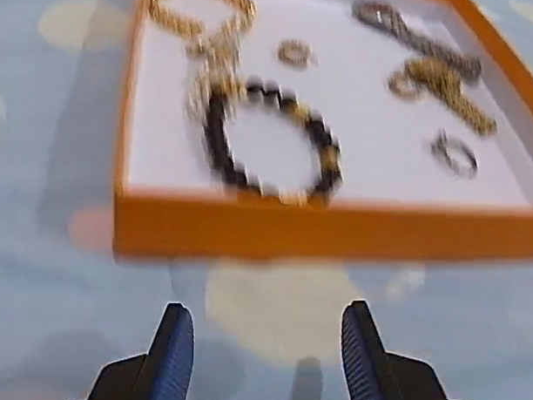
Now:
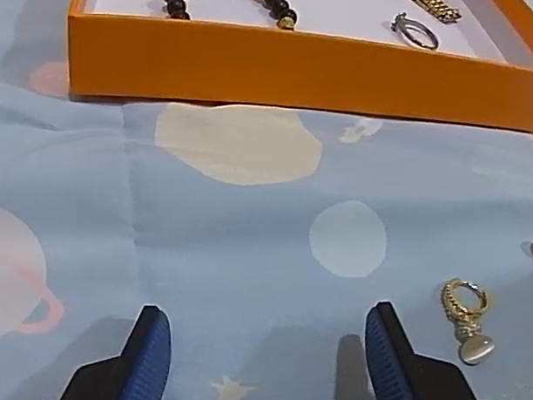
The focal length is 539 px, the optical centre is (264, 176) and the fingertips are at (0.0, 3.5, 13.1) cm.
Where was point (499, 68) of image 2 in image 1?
out of view
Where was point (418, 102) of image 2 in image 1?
[461, 248]
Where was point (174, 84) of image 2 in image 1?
[223, 250]
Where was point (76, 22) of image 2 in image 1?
[124, 200]
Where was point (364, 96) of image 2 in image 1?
[410, 251]
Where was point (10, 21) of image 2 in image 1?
[42, 153]
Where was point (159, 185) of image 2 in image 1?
[213, 362]
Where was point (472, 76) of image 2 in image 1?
[514, 226]
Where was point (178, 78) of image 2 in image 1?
[228, 245]
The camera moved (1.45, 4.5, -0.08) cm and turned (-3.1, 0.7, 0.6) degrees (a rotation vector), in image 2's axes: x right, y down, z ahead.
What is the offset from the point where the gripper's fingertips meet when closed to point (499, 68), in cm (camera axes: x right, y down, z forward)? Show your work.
In image 1: out of view, so can't triangulate
Estimated depth ≈ 18.7 cm
Right of the camera ≈ 8.9 cm
Down from the camera ≈ -4.1 cm
Offset = (right, down, depth) − fingertips = (8.9, -4.1, 18.7) − (0.0, 3.5, 13.1) = (8.9, -7.6, 5.6) cm
Between the fingers? no
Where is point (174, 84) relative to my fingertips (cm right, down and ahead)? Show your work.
In image 1: (223, 250)
Lens distortion: small
Corrected for the turn = (223, 250) rotated by (3.1, -0.7, -0.6) degrees = (217, 221)
Disparity in y = 221 − 84 = 137 px
Pixels from centre = 221 − 176 = 45 px
Depth = (focal length × move down − pixels from centre × move ahead) / disparity = (539 × 4.5 − 45 × (-0.08)) / 137 = (2425.5 − (-3.6)) / 137 = 2429.1 / 137 = 17.7 cm
Right of the camera = (x − centre x) × depth / focal length = (174 − 264) × 17.7 / 539 = -3.0 cm
Down from the camera = (y − centre y) × depth / focal length = (84 − 176) × 17.7 / 539 = -3.0 cm
Offset = (right, down, depth) − fingertips = (-3.0, -3.0, 17.7) − (0.0, 3.5, 13.1) = (-3.0, -6.5, 4.6) cm
Between the fingers? no
